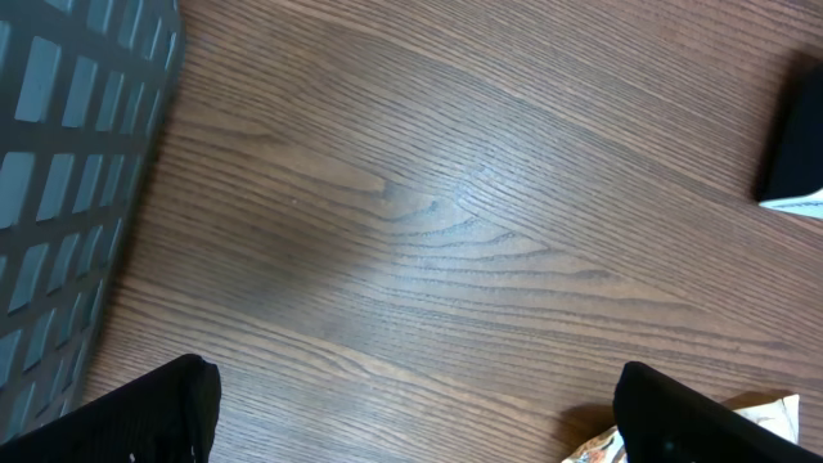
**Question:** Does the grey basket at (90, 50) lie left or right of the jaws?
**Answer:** Left.

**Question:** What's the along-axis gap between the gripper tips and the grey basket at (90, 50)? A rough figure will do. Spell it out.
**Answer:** Nine centimetres.

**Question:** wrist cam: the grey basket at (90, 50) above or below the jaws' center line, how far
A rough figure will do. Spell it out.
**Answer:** Up by seven centimetres.

